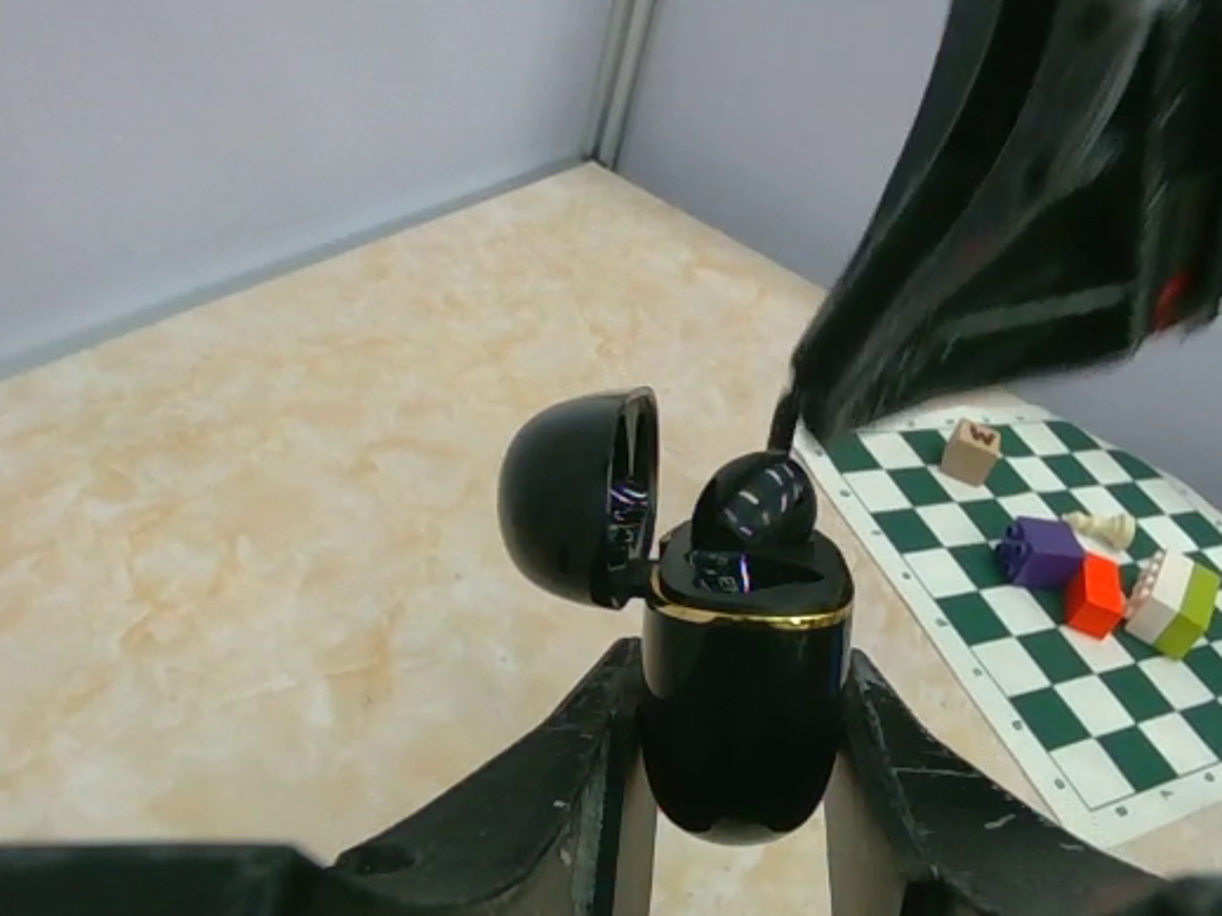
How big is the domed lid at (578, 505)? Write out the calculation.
Physical size ~ 2.1 cm
Edge pixels: (578, 399), (578, 601)
Size in pixels = 601 - 399 = 202 px
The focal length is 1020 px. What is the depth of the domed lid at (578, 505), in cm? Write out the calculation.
Distance from the camera = focal length * physical size / size in pixels = 1020 * 2.1 / 202 = 10.6 cm
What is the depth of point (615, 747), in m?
0.104
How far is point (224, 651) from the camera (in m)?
0.434
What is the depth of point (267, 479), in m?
0.513
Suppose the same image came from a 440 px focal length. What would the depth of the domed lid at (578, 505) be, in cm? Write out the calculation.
Distance from the camera = focal length * physical size / size in pixels = 440 * 2.1 / 202 = 4.6 cm
